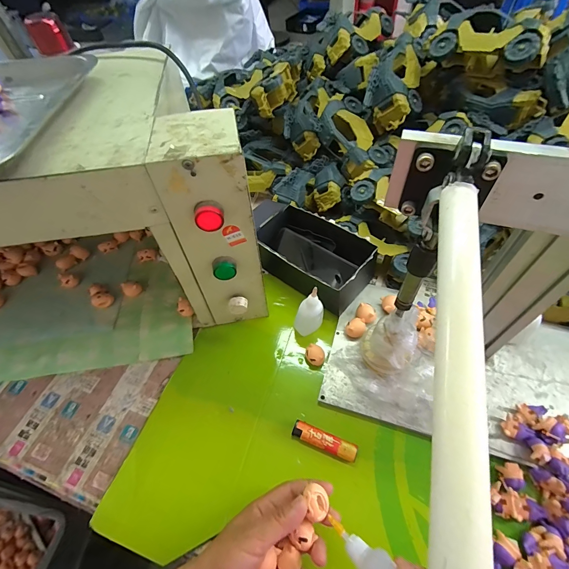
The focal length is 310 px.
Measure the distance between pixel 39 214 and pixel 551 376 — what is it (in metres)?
0.619

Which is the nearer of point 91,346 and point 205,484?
point 205,484

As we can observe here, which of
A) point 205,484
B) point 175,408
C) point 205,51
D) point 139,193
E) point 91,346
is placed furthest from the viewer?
point 205,51

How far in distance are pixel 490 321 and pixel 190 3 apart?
3.042 ft

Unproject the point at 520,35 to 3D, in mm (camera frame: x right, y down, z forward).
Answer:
(324, -342, 429)

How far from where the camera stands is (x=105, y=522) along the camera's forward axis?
0.345 m

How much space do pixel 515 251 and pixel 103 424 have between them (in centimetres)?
51.3

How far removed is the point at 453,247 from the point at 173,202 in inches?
9.52

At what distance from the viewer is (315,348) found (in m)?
0.439

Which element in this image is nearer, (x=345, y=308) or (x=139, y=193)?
(x=139, y=193)

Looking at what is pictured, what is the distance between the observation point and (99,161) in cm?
26.8

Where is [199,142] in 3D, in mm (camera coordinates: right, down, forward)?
(-76, -126, 276)

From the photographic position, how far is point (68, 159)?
27.3 centimetres

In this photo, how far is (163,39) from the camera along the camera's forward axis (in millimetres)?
863

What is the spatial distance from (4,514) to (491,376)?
1.091 m

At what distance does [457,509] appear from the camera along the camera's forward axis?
0.366ft

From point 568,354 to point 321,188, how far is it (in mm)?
441

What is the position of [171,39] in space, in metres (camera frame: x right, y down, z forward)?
(-0.305, -0.660, 0.841)

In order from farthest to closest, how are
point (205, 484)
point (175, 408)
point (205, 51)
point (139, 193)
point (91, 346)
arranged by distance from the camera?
point (205, 51) → point (91, 346) → point (175, 408) → point (205, 484) → point (139, 193)

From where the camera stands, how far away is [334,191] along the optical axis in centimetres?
55.0

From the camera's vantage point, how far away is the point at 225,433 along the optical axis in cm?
39.6

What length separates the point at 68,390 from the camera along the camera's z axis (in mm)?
442

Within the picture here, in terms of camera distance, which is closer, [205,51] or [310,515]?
[310,515]
